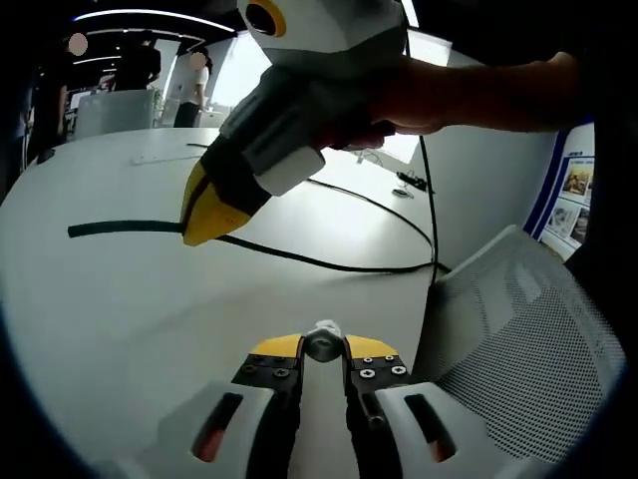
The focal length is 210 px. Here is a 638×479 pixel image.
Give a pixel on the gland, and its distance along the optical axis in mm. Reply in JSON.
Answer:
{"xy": [321, 342], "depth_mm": 113}

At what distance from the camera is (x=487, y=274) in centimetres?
24.9

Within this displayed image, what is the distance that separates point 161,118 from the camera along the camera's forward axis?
7.402 feet

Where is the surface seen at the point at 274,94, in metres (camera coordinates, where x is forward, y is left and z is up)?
(0.089, 0.025, 0.077)

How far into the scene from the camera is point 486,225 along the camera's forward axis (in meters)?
1.81

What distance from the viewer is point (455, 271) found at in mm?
307

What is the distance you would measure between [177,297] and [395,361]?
15.8 centimetres

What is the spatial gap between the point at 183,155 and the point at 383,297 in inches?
21.72

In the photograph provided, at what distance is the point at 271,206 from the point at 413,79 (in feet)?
0.95

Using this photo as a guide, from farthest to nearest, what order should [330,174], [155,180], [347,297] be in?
1. [330,174]
2. [155,180]
3. [347,297]

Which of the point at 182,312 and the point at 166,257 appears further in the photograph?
the point at 166,257

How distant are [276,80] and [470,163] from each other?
7.774 ft

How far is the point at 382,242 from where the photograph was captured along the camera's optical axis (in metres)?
0.36

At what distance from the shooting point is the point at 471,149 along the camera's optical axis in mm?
1636

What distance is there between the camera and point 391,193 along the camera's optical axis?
2.670 ft

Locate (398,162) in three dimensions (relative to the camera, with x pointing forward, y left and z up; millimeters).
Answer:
(2126, -845, 887)

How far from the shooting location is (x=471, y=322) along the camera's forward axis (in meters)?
0.22

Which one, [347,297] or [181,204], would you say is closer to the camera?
[347,297]
